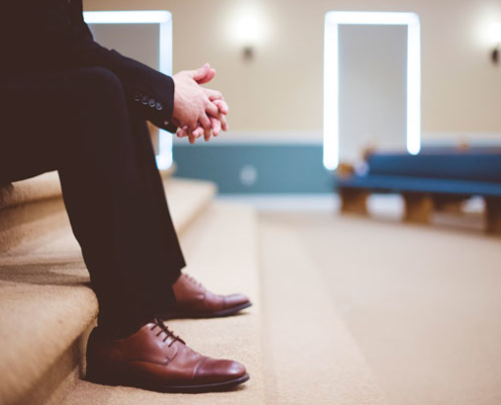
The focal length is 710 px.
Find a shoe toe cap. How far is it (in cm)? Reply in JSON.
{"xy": [219, 371], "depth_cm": 130.2}
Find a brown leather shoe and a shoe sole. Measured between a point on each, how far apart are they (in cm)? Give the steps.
Brown leather shoe: at (158, 363), depth ≈ 128.4 cm
Shoe sole: at (180, 388), depth ≈ 129.2 cm
Gap across the image ≈ 6.1 cm
Depth gap = 129.2 - 128.4 = 0.8 cm
Total distance = sqrt(gap across the image^2 + depth gap^2) = sqrt(6.1^2 + 0.8^2) = 6.2 cm
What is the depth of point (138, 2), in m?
1.420
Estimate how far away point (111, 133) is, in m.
1.245
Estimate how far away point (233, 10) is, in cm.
149.2
